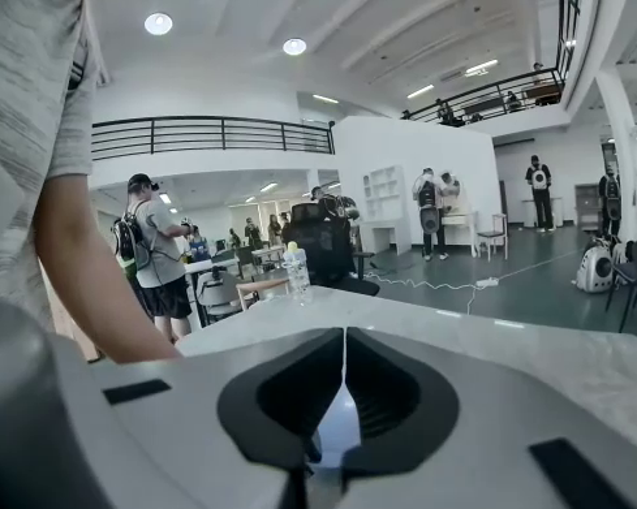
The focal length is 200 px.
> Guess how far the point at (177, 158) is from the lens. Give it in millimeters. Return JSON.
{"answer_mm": 3270}
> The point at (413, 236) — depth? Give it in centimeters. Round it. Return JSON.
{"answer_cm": 400}
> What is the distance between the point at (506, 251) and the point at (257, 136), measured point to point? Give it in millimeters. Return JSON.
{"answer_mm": 5545}
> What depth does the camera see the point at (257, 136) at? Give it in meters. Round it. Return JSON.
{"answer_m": 4.16}
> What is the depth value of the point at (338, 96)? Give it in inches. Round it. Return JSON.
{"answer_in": 197}
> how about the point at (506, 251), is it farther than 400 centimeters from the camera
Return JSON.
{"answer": false}
